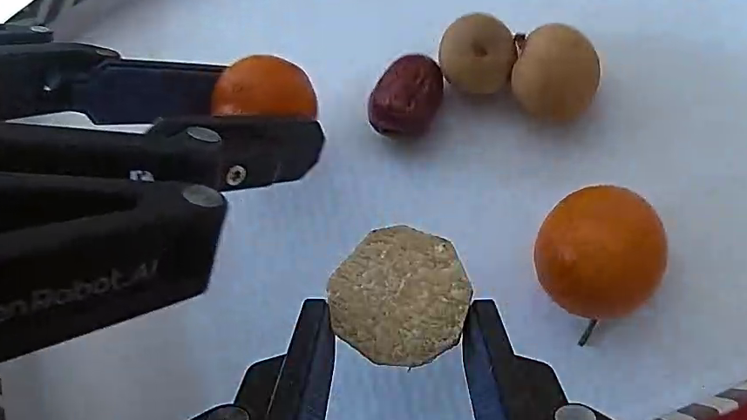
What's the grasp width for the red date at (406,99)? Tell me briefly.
Something like 0.020 m.

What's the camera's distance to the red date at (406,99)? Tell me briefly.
Roughly 0.157 m from the viewpoint.

